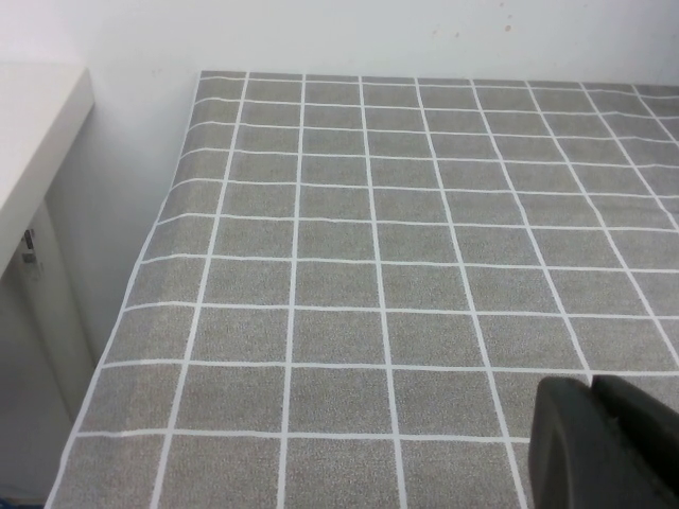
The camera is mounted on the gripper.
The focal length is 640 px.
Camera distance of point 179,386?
31.9 cm.
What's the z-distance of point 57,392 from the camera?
65.7 cm.
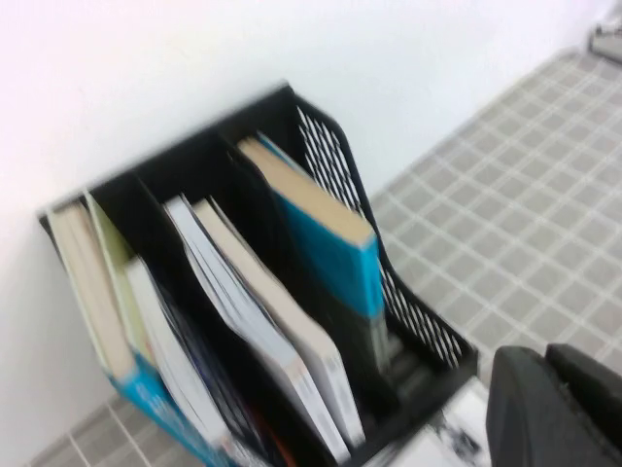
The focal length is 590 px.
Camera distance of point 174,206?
45.7 cm.
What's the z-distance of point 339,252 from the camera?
45.5 cm.
